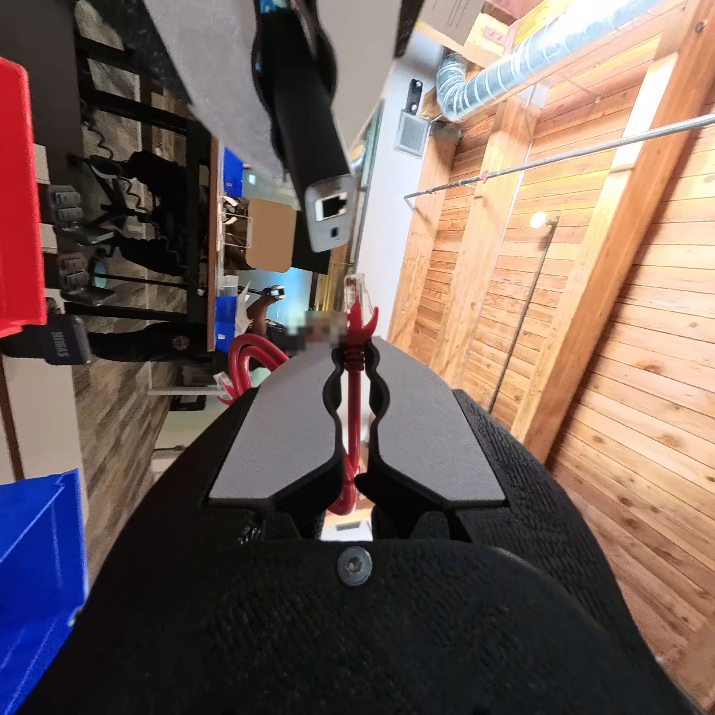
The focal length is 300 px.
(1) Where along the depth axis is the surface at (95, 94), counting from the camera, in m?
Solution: ~1.424 m
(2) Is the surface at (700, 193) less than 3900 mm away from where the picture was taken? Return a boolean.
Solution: true
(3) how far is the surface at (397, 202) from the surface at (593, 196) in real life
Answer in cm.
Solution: ~219.3 cm
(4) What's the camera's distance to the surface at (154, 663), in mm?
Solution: ~40 mm
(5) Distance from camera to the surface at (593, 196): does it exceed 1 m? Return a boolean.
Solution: true
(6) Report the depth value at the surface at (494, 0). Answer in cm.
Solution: ~224.2 cm
